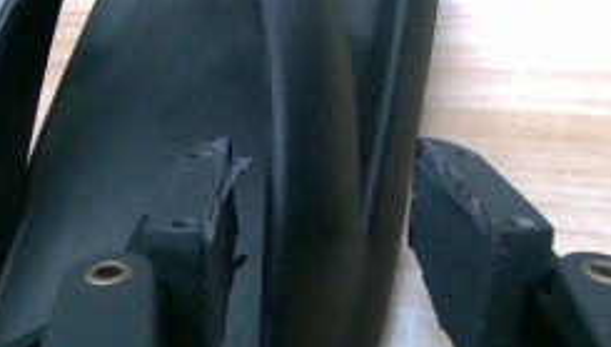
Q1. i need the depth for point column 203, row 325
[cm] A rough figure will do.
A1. approximately 7 cm

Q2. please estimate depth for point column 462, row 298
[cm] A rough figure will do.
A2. approximately 8 cm

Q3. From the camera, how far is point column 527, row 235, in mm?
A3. approximately 72 mm

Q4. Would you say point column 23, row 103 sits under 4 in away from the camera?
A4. no

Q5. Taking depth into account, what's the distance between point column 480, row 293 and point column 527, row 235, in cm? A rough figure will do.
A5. approximately 1 cm

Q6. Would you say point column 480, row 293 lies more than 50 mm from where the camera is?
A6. yes

